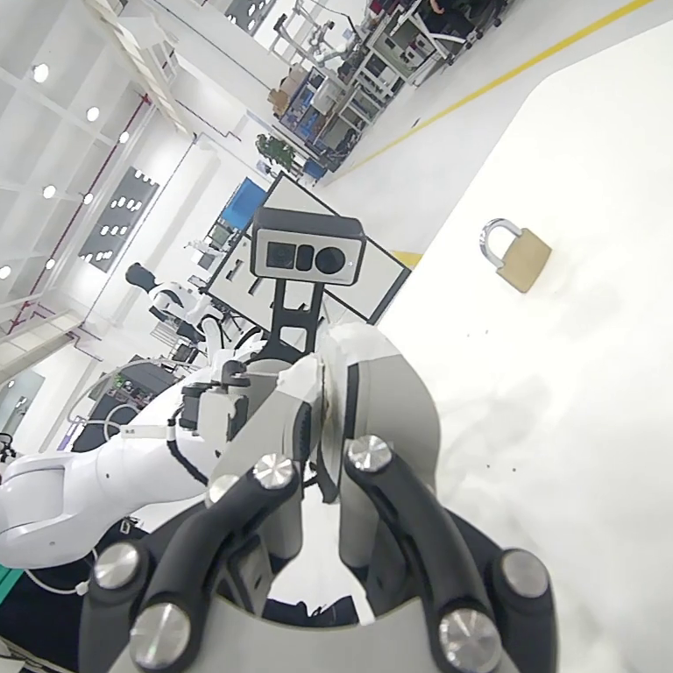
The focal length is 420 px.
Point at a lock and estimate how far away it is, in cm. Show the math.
Position in the image: (522, 263)
Edges: (497, 269), (527, 229)
Apparent span = sqrt((527 - 497)**2 + (269 - 229)**2) = 50 px
Physical span ~ 4.1 cm
Depth = focal length * physical span / apparent span = 420 * 4.1 / 50 = 34.4 cm
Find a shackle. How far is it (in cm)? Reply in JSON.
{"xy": [489, 226], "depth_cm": 35.9}
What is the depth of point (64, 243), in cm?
597.0
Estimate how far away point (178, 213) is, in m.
6.038
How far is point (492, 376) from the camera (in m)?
0.344
